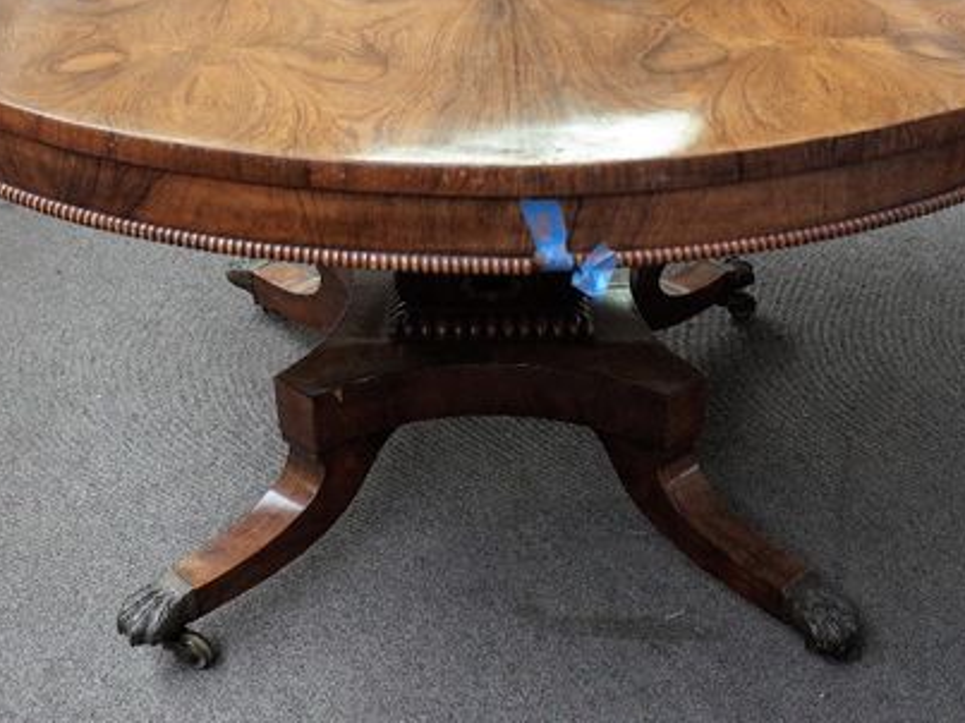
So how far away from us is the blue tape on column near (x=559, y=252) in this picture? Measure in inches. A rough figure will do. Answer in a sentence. The blue tape on column near (x=559, y=252) is at a depth of 70 in.
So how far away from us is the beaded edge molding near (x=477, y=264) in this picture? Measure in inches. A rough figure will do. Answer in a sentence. The beaded edge molding near (x=477, y=264) is at a depth of 70 in.
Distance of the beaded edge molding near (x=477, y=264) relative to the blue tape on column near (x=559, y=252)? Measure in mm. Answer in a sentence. The real-world distance between the blue tape on column near (x=559, y=252) and the beaded edge molding near (x=477, y=264) is approximately 70 mm.
